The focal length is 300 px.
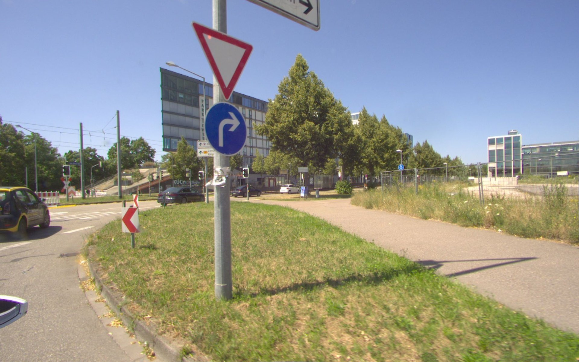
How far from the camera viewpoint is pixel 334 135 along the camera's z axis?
2886 cm

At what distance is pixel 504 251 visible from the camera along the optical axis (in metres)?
5.99

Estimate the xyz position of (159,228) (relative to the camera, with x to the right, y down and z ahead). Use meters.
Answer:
(-3.97, 1.22, 9.03)

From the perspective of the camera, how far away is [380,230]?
908cm

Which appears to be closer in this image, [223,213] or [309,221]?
[309,221]

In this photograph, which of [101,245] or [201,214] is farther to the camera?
[201,214]

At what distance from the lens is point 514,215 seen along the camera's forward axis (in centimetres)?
802

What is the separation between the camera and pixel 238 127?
369 cm

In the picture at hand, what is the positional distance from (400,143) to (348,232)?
5037 cm

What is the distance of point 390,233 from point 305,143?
71.5ft

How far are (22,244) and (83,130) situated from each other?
87.7ft

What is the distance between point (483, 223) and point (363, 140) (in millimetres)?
31700

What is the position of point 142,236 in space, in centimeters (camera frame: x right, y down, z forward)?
(-381, 125, 766)

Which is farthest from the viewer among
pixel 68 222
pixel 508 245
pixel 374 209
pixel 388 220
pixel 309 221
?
pixel 374 209

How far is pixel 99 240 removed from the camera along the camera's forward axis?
724cm

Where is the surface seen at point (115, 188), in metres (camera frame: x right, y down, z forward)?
(-39.51, 0.44, 67.18)

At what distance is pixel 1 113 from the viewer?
146 ft

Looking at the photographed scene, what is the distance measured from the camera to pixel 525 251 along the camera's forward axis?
5.91 m

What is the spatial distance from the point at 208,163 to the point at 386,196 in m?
56.6

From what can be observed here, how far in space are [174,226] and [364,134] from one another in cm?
4126

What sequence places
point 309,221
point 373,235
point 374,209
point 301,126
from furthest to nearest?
1. point 301,126
2. point 374,209
3. point 309,221
4. point 373,235

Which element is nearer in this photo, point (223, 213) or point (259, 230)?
point (259, 230)

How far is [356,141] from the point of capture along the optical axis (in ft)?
134
